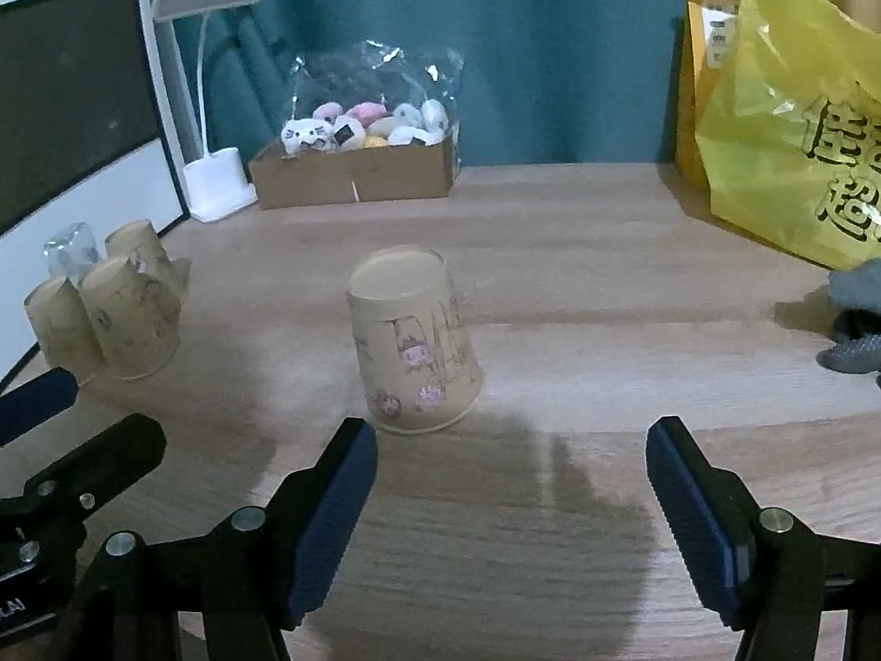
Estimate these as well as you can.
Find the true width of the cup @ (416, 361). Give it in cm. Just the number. 5.6
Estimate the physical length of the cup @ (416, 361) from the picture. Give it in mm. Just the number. 100
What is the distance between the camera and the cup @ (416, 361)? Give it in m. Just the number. 0.231
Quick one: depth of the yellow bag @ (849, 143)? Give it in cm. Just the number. 31.9
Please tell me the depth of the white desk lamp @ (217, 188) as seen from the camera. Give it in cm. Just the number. 56.7
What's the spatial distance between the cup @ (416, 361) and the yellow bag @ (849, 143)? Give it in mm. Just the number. 382
